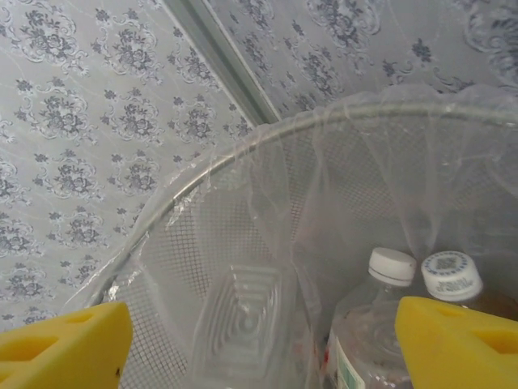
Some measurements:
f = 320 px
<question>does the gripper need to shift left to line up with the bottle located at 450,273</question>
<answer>No.</answer>
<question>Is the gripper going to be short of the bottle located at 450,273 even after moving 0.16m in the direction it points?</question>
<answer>No.</answer>
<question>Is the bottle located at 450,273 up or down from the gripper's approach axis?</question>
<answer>Down.</answer>
